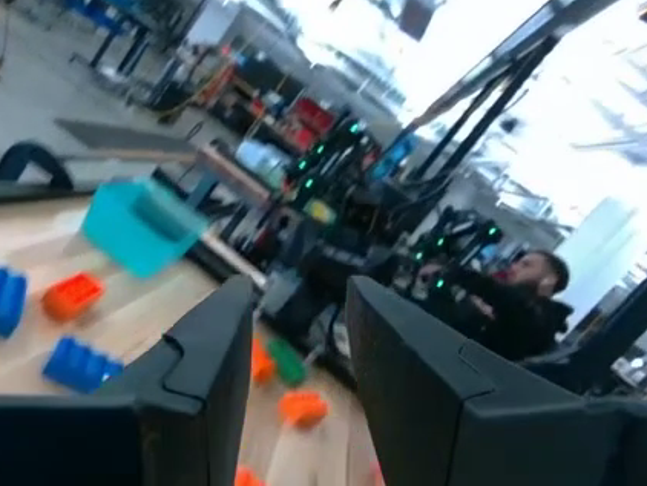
Q: Sideways distance, fingertips to the red-orange block @ (72, 293)? Reply in plain English.
A: That's 7.6 in to the left.
Q: Quick check: fingertips to the red-orange block @ (72, 293), along the approach axis, how far? Reply in plain English.
A: I'd say 12.7 in.
